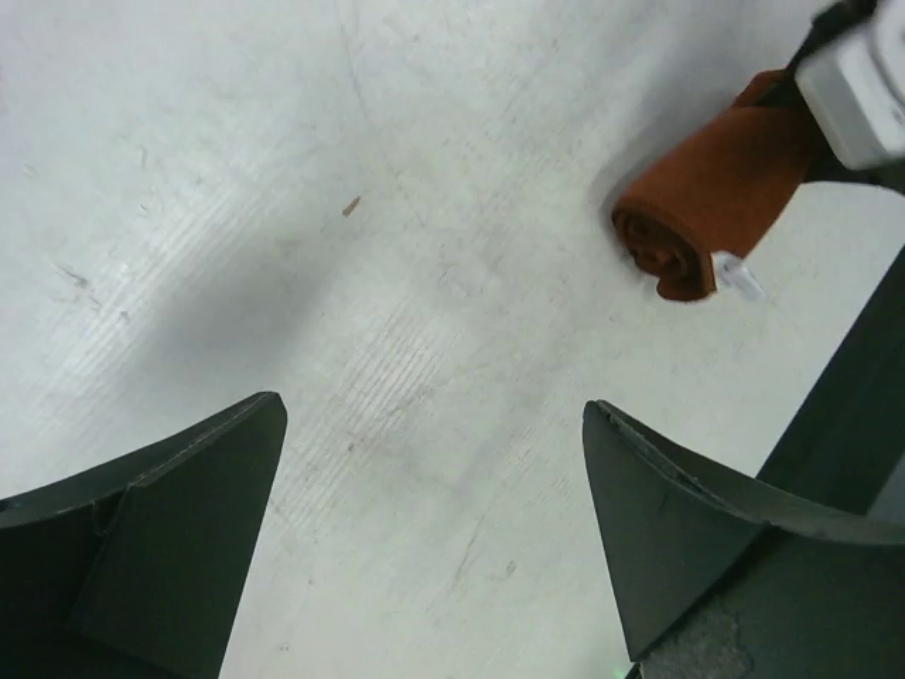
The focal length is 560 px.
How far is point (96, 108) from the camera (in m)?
0.230
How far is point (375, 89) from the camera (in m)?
0.272
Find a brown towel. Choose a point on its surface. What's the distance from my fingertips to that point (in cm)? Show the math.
Where the fingertips would meet: pixel (430, 410), depth ≈ 14.9 cm
Brown towel: pixel (711, 197), depth ≈ 28.3 cm
Forward = object depth - fingertip depth = 28.3 - 14.9 = 13.4 cm
Right of the fingertips ≈ 13.9 cm
Down from the fingertips ≈ -9.3 cm
Straight-line distance = sqrt(forward^2 + right^2 + down^2) = sqrt(13.4^2 + 13.9^2 + (-9.3)^2) = 21.4 cm
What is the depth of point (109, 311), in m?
0.242
